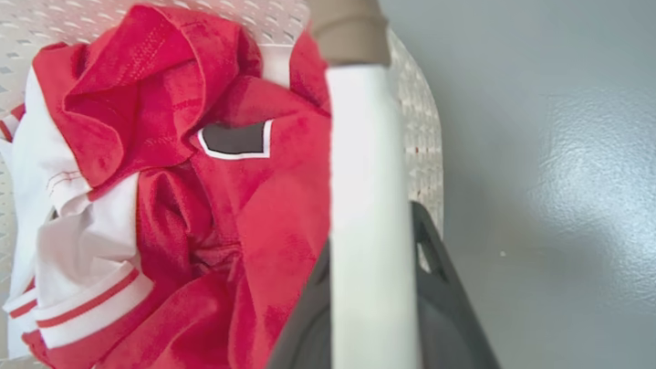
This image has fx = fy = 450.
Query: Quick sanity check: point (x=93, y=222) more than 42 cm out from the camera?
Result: No.
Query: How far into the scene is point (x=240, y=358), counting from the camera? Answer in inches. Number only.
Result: 6.4
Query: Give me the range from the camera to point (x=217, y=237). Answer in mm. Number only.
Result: 208
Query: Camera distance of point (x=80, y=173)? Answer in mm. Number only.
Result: 215
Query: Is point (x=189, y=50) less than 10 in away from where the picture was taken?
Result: Yes.
